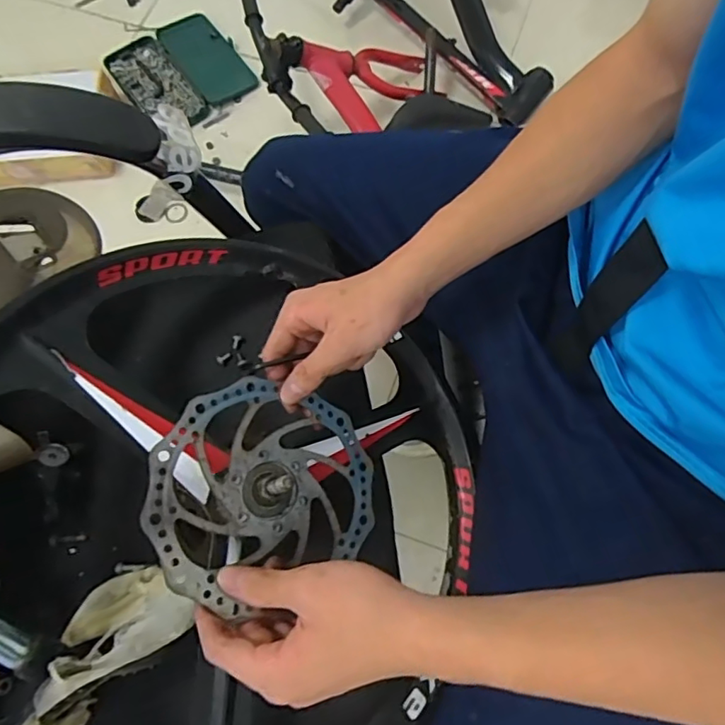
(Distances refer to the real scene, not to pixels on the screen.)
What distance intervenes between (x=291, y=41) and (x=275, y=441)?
2.490 ft

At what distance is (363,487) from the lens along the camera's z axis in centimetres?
41.5

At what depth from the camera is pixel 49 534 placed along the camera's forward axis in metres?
0.493

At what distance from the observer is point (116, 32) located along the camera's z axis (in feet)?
4.028

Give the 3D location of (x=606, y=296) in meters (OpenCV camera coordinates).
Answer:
(0.168, -0.045, 0.369)

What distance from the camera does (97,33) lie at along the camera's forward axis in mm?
1235

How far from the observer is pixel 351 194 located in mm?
549

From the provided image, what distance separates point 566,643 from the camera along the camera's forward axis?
288 millimetres

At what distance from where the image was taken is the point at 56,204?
483 mm

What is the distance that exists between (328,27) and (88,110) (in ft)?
3.231

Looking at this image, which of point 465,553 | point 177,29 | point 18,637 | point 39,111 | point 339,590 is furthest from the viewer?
point 177,29

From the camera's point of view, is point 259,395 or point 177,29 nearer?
point 259,395

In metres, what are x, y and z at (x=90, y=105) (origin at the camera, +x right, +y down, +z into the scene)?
(-0.185, -0.177, 0.382)

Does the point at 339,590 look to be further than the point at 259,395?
No

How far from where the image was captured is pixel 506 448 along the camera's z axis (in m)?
0.452

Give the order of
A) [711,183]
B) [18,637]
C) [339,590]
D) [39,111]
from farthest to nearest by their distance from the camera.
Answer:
[18,637], [39,111], [339,590], [711,183]

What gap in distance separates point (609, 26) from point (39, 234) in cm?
120.2

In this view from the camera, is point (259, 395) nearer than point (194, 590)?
No

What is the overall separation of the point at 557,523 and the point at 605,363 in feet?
0.407

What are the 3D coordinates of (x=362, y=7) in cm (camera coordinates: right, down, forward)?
(0.2, -78.5, 117.4)

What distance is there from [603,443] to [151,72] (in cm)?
117.7

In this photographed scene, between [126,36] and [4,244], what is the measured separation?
0.992 m

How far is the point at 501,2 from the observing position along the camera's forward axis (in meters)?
1.161
